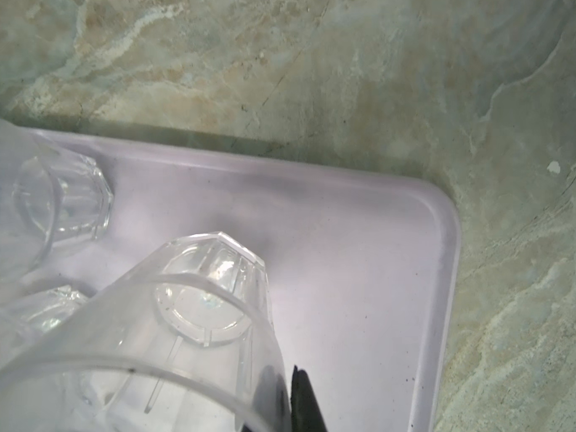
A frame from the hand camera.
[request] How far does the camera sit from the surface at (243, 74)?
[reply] 185 mm
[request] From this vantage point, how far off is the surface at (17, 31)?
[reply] 182 mm
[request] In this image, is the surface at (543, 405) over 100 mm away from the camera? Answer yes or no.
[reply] yes
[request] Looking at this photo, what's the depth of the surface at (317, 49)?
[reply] 185 mm
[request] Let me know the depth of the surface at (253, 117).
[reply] 186 mm
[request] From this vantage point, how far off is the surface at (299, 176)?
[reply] 185 mm
